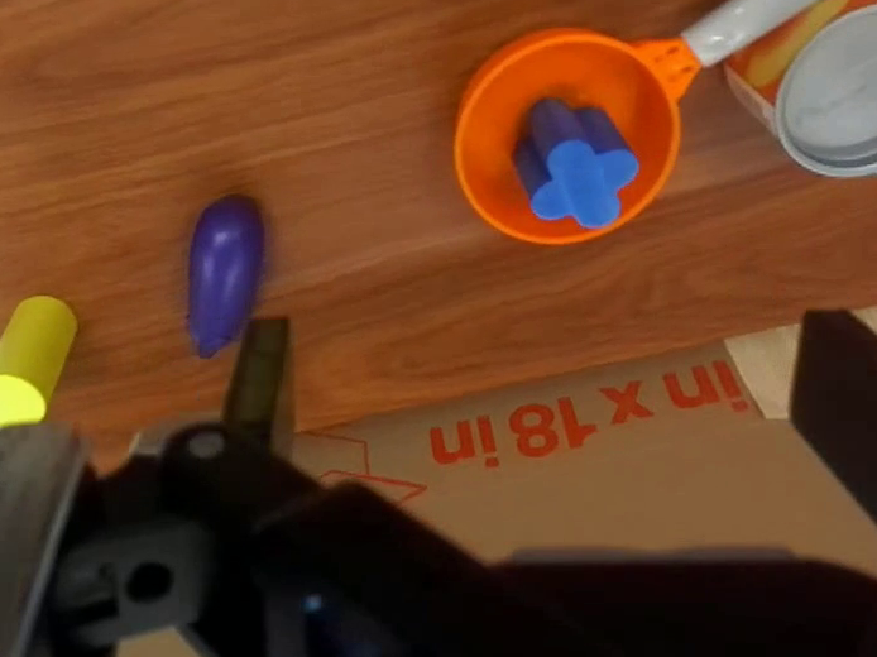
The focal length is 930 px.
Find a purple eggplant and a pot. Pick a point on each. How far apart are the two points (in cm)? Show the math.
Purple eggplant: pixel (226, 269), depth ≈ 41.2 cm
Pot: pixel (487, 137), depth ≈ 40.8 cm
Gap in the image plane ≈ 12.9 cm
Depth gap = 41.2 - 40.8 = 0.4 cm
Straight-line distance = √(gap in the image plane² + depth gap²) = √(12.9² + 0.4²) = 12.9 cm
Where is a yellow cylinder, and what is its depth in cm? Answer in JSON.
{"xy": [28, 355], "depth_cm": 42.3}
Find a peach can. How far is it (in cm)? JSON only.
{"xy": [870, 87], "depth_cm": 33.9}
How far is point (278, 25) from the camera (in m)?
0.39
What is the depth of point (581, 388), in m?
0.47
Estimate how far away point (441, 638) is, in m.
0.07
